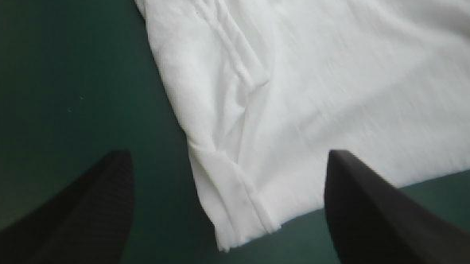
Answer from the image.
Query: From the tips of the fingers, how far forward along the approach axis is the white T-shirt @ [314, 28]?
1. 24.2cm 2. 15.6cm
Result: 1
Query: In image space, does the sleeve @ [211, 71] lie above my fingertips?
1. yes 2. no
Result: 1
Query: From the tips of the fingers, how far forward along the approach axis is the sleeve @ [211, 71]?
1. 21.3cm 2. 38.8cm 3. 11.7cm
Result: 1
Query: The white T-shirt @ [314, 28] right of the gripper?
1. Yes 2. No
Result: 1
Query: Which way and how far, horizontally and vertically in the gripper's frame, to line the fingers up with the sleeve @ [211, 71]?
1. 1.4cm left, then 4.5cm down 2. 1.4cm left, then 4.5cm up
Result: 1
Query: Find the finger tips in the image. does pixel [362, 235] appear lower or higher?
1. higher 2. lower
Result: 2
